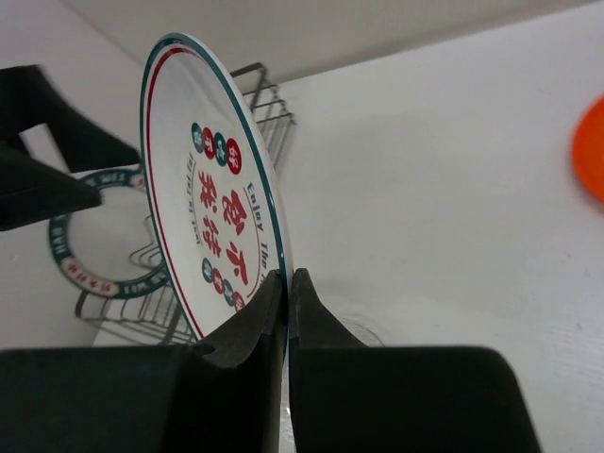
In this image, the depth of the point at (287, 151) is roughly five hundred eighty-two millimetres.
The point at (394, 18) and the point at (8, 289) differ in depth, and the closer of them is the point at (394, 18).
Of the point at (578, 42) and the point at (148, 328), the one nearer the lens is the point at (578, 42).
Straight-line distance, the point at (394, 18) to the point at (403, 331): four hundred millimetres.
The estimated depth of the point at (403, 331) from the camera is three hundred sixty-three millimetres.
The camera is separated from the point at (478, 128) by four hundred five millimetres.
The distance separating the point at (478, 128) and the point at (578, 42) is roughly one hundred twenty-four millimetres.
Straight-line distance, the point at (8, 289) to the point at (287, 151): five hundred thirty-five millimetres.
